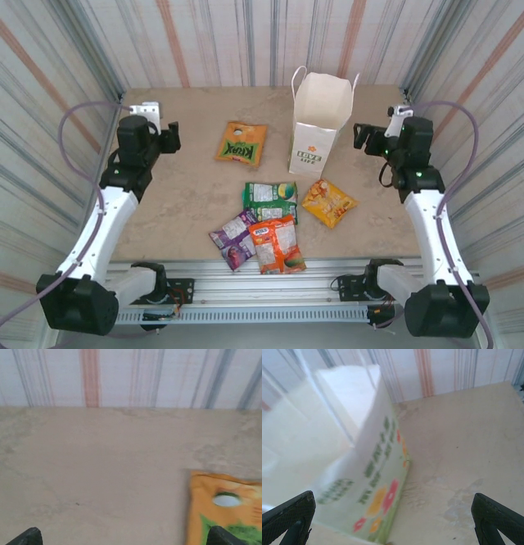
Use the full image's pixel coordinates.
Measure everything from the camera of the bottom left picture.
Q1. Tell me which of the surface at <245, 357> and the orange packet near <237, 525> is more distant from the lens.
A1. Looks like the surface at <245, 357>.

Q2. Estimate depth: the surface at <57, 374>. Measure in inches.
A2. About 19.6 in from the camera.

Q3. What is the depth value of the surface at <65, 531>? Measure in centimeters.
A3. Looks like 36.6 cm.

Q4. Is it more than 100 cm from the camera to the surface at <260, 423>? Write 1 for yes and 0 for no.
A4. 0

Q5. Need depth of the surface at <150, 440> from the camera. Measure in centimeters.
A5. About 50.5 cm from the camera.

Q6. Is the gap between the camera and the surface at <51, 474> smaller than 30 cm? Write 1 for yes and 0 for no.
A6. 0

